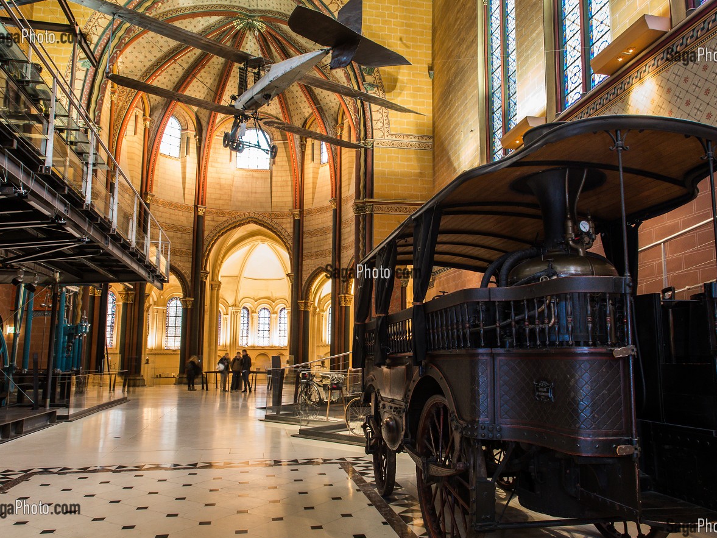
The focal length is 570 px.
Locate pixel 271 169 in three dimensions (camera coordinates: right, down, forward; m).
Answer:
(-4.14, -4.73, 27.37)

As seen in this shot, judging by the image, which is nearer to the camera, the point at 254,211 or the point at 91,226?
the point at 91,226

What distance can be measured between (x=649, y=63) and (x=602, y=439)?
675 centimetres

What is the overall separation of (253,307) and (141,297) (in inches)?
387

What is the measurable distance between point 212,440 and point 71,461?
2.20m

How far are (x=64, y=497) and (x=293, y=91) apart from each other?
22.8 metres

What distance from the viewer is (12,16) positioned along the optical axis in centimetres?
635

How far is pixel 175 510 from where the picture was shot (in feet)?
16.1

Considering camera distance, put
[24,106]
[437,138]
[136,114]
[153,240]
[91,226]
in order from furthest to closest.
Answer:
[136,114]
[437,138]
[153,240]
[91,226]
[24,106]

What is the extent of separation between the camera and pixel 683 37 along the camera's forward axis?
709 cm

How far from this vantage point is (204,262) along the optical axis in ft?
84.7

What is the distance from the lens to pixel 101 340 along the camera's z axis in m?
20.9

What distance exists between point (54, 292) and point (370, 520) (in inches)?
370

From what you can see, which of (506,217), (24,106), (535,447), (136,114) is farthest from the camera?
(136,114)

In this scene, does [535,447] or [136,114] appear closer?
[535,447]

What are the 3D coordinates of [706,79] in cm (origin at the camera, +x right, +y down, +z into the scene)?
(414, -225, 670)

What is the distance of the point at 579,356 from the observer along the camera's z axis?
2756mm

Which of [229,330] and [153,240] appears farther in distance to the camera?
[229,330]

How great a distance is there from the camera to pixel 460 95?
51.1 ft

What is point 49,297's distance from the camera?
16.4m

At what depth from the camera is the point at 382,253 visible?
5.11 meters

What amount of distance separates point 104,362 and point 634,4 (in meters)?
22.2

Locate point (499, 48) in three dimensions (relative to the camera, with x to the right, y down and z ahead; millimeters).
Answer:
(3335, -5220, 13483)
